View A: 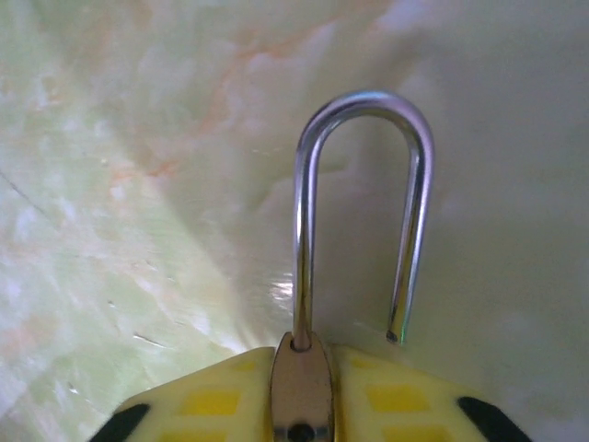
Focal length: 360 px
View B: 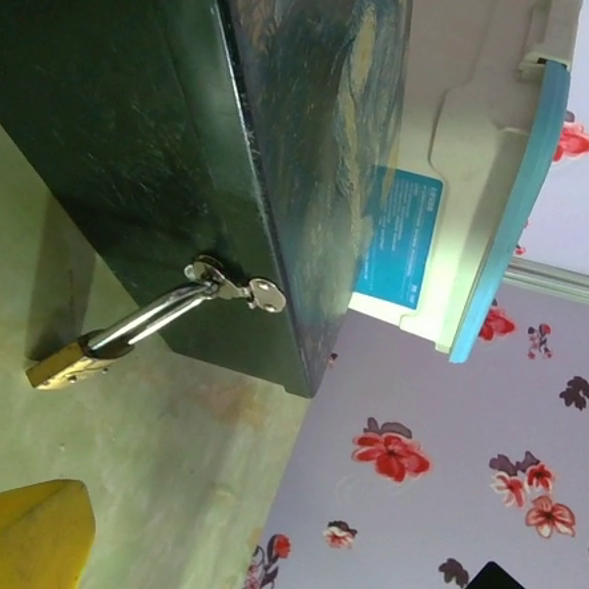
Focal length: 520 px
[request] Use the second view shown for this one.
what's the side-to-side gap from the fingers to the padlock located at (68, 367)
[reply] left by 3.8 inches
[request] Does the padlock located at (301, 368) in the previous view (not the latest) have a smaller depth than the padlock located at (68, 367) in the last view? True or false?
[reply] true
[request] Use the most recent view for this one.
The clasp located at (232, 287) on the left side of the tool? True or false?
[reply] true
